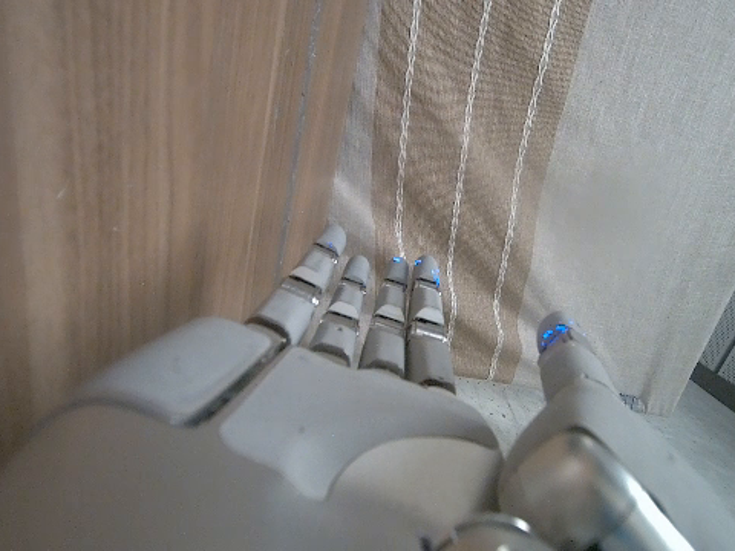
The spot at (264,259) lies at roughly 13 in from the camera.
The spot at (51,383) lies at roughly 5 in from the camera.
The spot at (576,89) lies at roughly 21 in from the camera.
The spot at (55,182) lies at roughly 5 in from the camera.
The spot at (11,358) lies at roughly 5 in from the camera.
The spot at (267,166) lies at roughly 11 in from the camera.
